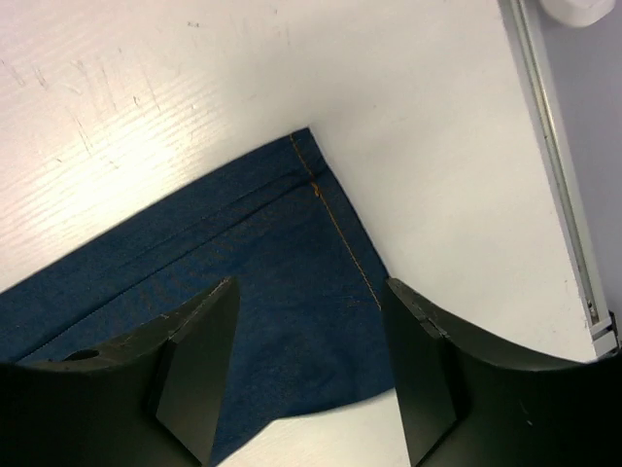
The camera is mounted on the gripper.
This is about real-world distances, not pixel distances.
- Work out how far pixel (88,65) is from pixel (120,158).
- Around 5.1 centimeters.
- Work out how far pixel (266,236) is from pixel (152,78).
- Around 11.5 centimeters.
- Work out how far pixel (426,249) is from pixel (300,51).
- Around 16.1 centimeters.
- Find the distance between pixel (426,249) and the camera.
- Close to 28.2 centimeters.
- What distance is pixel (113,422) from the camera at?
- Its depth is about 6.0 centimeters.
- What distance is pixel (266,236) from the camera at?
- Roughly 25.2 centimeters from the viewpoint.
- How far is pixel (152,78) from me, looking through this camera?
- It's roughly 21.5 centimeters from the lens.
